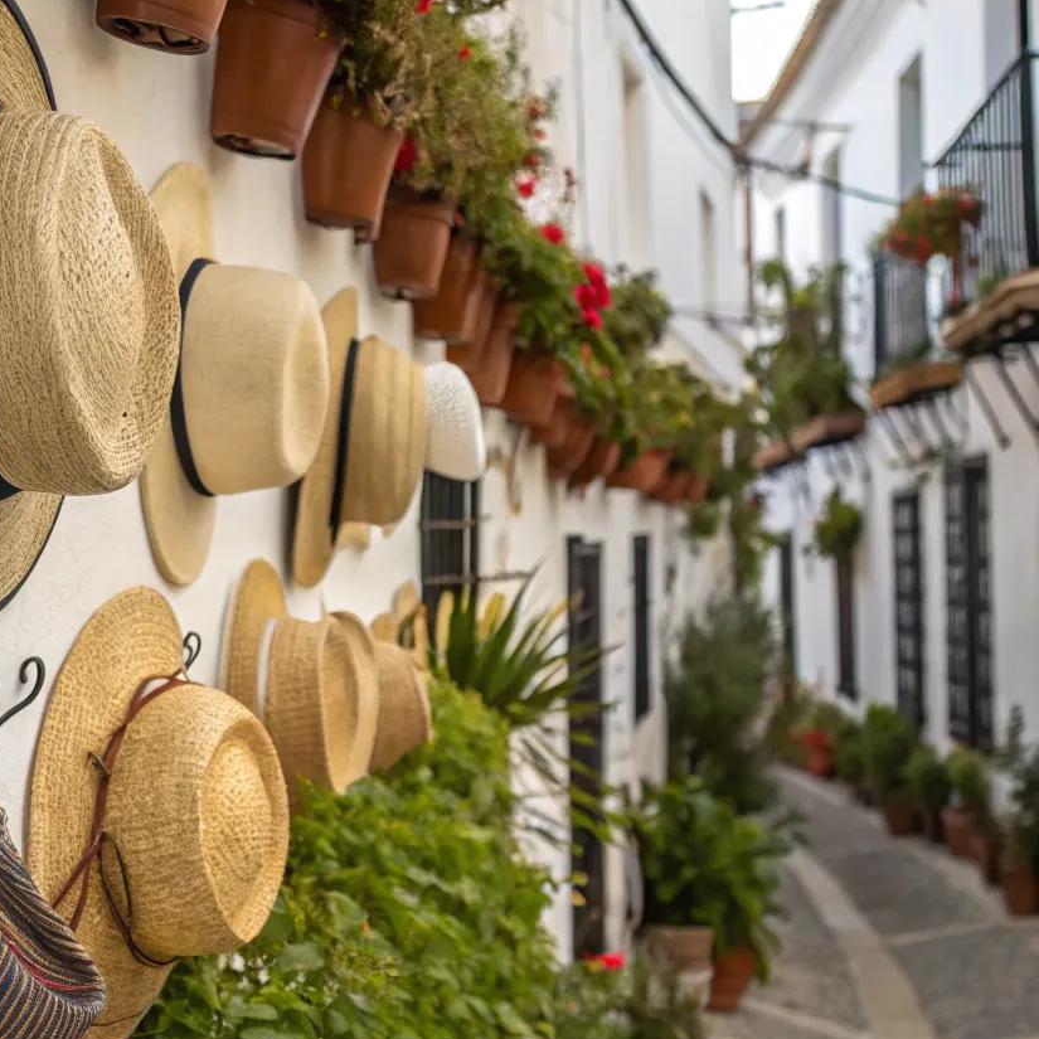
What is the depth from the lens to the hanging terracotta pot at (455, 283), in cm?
413.7
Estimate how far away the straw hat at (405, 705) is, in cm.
350.6
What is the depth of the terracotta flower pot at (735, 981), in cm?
845.3
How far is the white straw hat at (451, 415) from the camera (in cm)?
378.7
